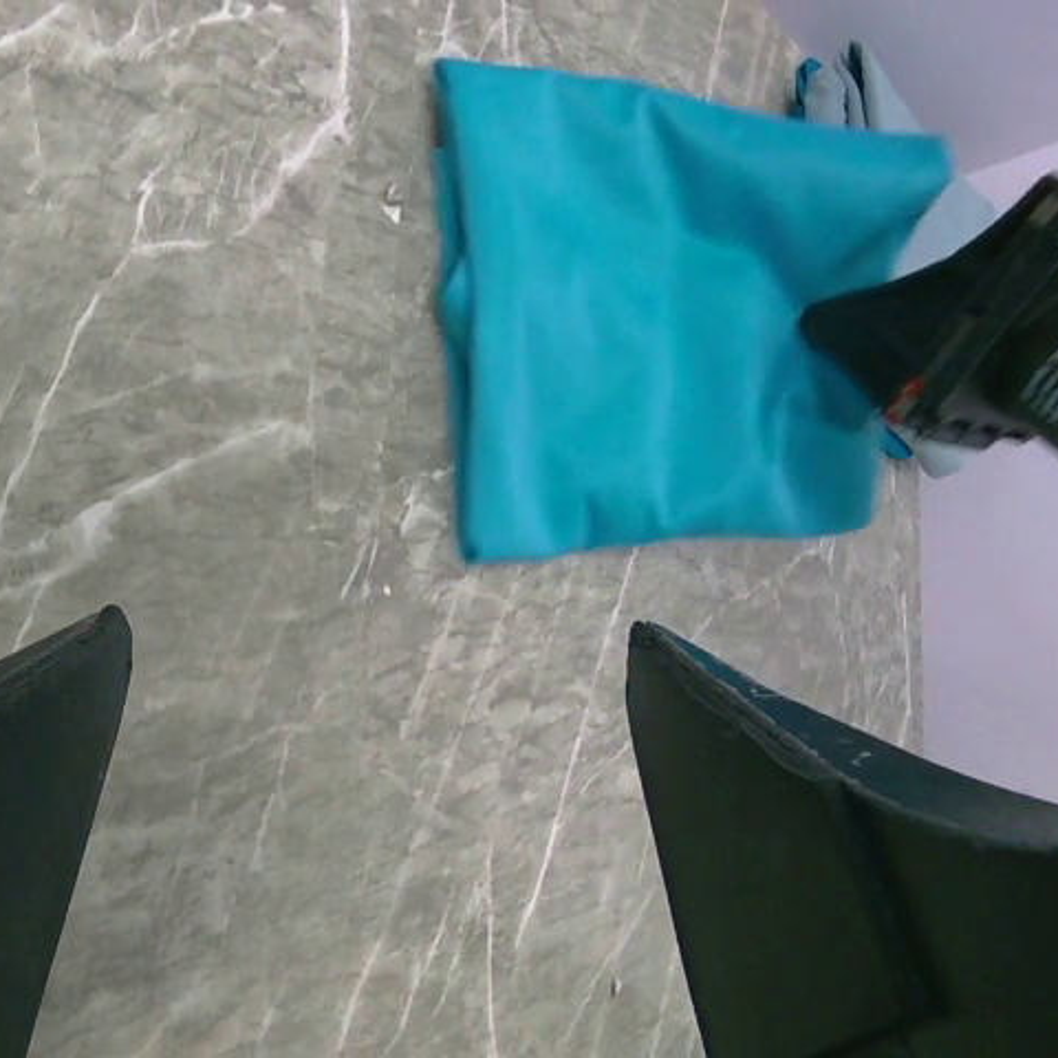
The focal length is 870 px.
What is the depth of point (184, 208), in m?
0.299
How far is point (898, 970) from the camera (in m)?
0.067
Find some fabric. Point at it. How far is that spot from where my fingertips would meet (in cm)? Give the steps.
Where the fingertips would meet: pixel (374, 637), depth: about 14.9 cm
Fabric: pixel (644, 236), depth: about 39.8 cm
Forward = object depth - fingertip depth = 39.8 - 14.9 = 24.9 cm
Right of the fingertips: about 11.5 cm
Down from the fingertips: about -15.6 cm
Straight-line distance = sqrt(forward^2 + right^2 + down^2) = sqrt(24.9^2 + 11.5^2 + (-15.6)^2) = 31.6 cm
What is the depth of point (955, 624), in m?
0.727
